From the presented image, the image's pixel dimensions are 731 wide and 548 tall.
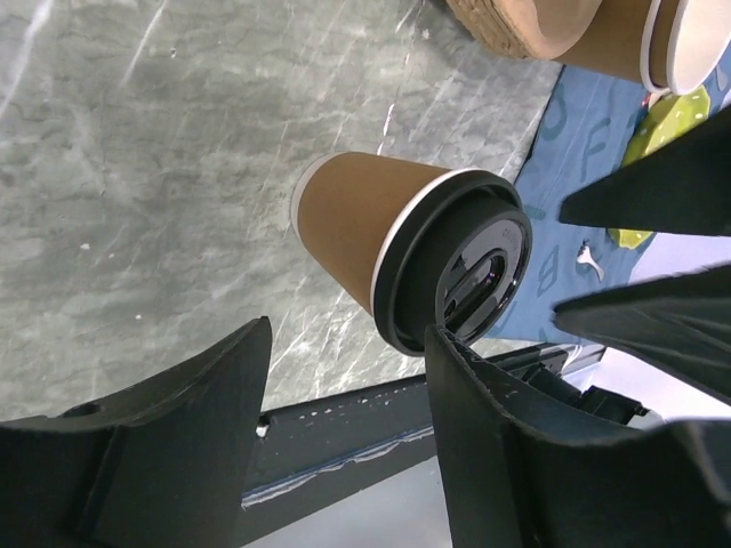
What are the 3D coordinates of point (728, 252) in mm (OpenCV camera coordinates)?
(538, -35, 653)

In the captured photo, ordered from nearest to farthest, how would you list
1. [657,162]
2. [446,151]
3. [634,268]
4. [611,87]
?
1. [657,162]
2. [446,151]
3. [611,87]
4. [634,268]

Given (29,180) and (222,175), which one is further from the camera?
(222,175)

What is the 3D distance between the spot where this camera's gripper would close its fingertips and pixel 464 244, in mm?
56

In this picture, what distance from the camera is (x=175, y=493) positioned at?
0.253 ft

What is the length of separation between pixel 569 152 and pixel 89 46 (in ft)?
1.22

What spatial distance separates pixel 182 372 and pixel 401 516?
519mm

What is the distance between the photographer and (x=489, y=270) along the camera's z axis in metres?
0.20

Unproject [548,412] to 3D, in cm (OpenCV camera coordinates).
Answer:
(3.1, 2.3, 7.5)

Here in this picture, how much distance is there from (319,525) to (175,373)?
38.2 centimetres

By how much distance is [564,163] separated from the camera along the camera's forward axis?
40.2cm

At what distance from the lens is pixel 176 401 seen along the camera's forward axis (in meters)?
0.08

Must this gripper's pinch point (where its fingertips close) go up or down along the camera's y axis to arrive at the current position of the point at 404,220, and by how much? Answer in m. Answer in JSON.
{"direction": "up", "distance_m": 0.039}

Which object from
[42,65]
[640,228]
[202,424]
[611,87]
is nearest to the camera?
[202,424]

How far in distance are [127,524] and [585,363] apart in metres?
0.81

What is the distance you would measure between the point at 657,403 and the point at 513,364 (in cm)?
37.5

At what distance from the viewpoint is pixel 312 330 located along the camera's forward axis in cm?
30.2

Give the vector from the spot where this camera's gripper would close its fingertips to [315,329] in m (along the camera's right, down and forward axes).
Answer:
(-0.027, 0.018, 0.154)

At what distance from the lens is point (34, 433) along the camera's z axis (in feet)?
0.14

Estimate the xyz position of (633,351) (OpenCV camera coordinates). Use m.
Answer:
(0.101, 0.028, 0.166)

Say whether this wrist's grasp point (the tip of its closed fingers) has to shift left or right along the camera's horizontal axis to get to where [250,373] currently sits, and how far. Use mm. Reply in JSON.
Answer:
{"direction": "left", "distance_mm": 26}

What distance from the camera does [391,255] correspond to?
6.85 inches

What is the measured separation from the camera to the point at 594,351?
29.81 inches

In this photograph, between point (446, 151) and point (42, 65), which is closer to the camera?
point (42, 65)

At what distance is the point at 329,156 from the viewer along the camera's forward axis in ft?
0.80

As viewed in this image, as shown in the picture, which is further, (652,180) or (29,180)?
(652,180)

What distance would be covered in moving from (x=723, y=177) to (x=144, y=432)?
22.2 centimetres
